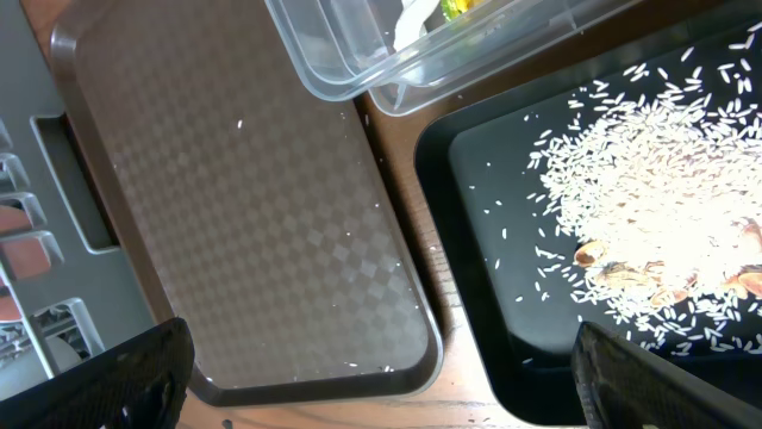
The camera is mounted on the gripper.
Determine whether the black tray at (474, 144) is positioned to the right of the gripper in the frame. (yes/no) Yes
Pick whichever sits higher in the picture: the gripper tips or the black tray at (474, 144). The black tray at (474, 144)
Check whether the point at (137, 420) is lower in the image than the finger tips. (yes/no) Yes
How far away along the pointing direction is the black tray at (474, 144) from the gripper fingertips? Roughly 6.3 in
